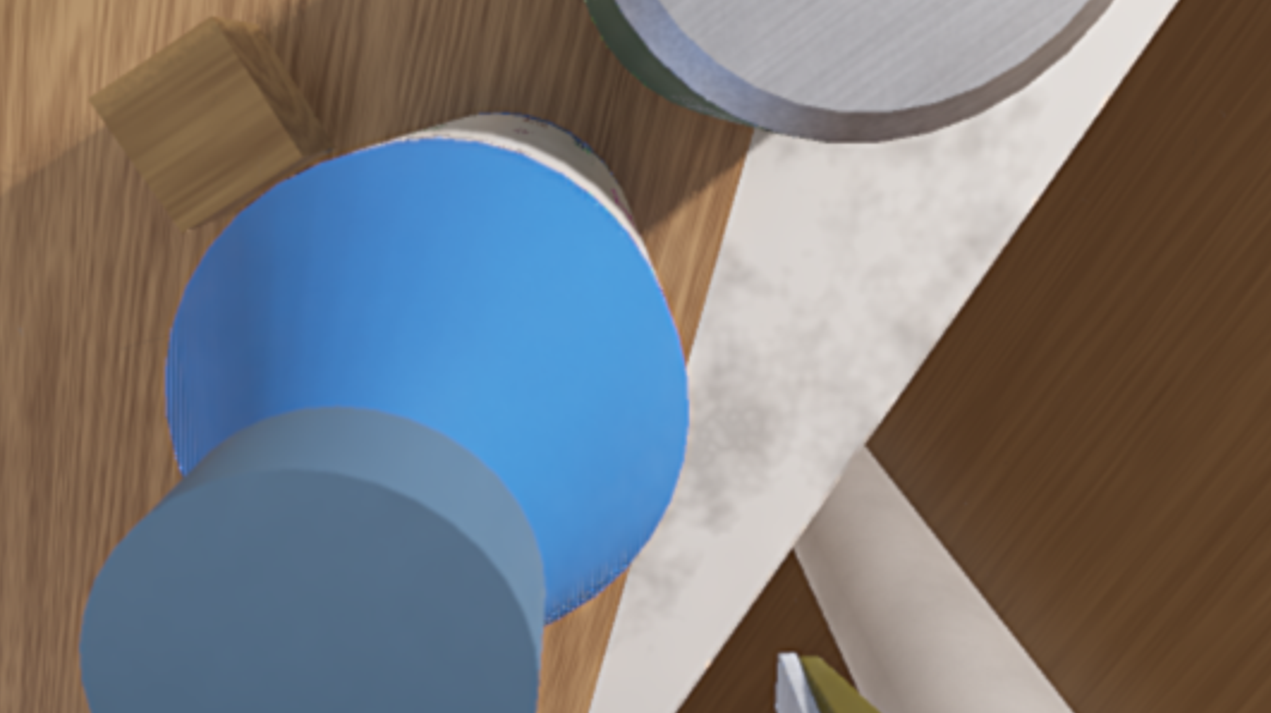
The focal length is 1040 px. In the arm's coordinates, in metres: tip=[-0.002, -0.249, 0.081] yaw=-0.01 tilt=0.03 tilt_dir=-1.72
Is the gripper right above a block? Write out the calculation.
Block: pixel (211, 120)
Spot straight below the gripper: (540, 429)
Gap right in the picture ≈ -0.063 m
Gap up in the picture ≈ 0.074 m
Picture right, in the arm's axes = (cos(yaw), sin(yaw)) = (cos(-0.01), sin(-0.01)) = (1.000, -0.010)
Picture up, in the arm's axes = (-sin(yaw), cos(yaw)) = (0.010, 1.000)
Move = gap right × picture right + gap up × picture up = -0.063 × (1.000, -0.010) + 0.074 × (0.010, 1.000) = (-0.062, 0.075) m
Goal = tip + move = (-0.002, -0.249) + (-0.062, 0.075) = (-0.064, -0.174) m
Length of the move = √((-0.062)² + 0.075²) = 0.097 m
Lined up (within 0.02 m)? 0.097 ≥ 0.02, so no
